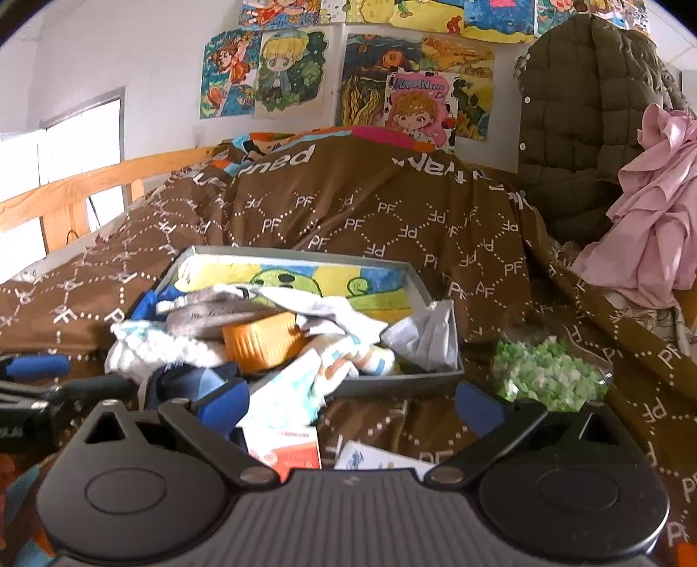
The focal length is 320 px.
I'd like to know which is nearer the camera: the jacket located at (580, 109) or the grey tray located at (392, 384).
The grey tray
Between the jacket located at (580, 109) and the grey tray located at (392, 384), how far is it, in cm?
77.1 centimeters
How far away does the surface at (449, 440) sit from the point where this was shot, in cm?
26.9 centimeters
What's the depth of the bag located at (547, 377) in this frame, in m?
0.266 meters
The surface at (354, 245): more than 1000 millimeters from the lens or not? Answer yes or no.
No
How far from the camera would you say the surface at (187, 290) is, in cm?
41.6 centimeters
